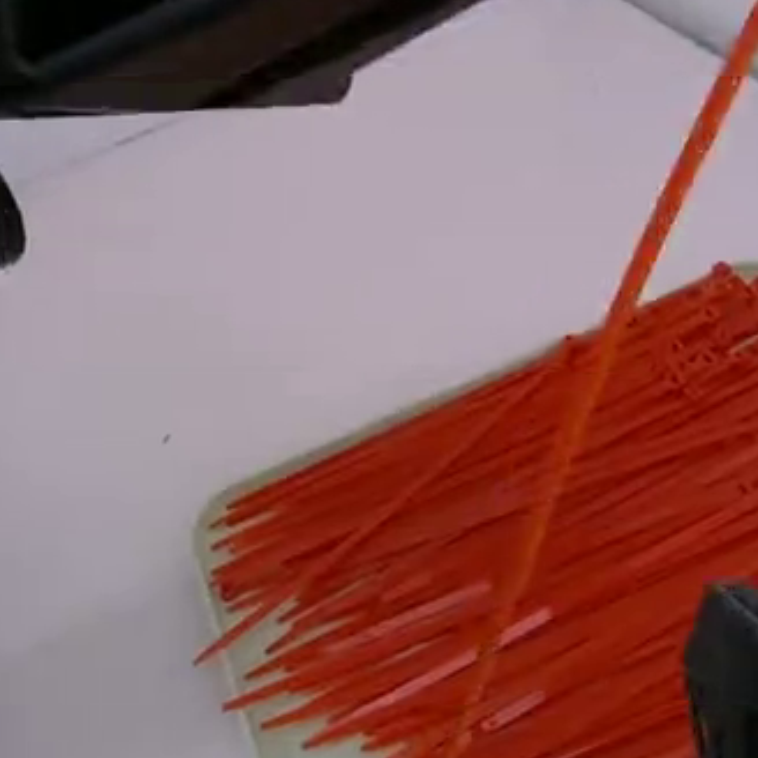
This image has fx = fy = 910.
Tell me how far the end effector's fingertips are from the tray near (271, 749). Tell me briefly.
Answer: The distance from the fingertips to the tray near (271, 749) is 34.6 centimeters.
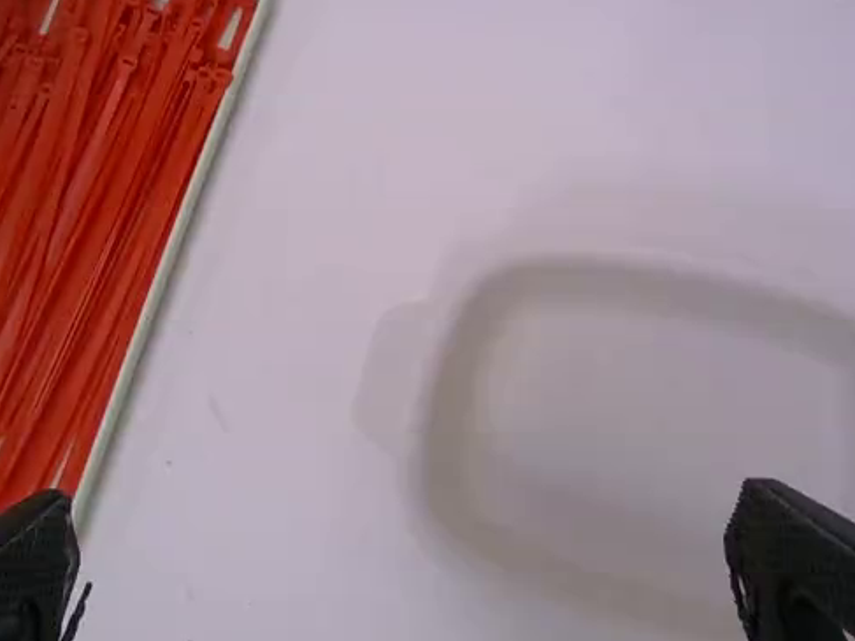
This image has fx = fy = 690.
Tell me how far the end effector's fingertips are from the white container near (666, 404). Tell me briefly.
Answer: The distance from the fingertips to the white container near (666, 404) is 23.1 centimeters.
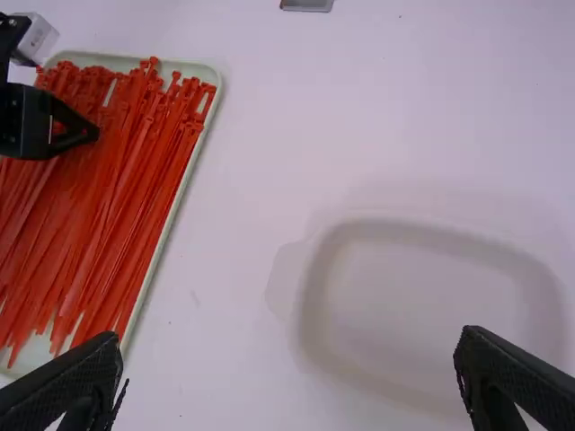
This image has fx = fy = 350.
Tell me how far the end effector's fingertips are from the white dish near (310, 297). Tell me briefly.
Answer: The distance from the fingertips to the white dish near (310, 297) is 20.3 centimeters.
